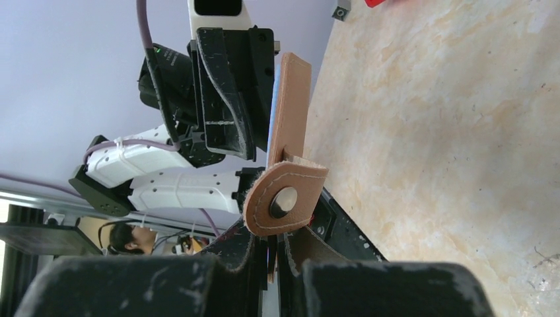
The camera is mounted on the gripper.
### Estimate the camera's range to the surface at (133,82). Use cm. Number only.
70.3

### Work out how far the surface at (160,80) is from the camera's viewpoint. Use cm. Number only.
29.2

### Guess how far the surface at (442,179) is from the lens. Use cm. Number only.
26.9

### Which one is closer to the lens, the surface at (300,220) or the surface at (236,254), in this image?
surface at (236,254)

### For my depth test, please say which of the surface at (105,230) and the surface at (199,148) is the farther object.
surface at (105,230)

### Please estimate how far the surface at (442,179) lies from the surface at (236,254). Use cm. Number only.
25.5

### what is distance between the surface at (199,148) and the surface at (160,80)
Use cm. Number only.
10.1

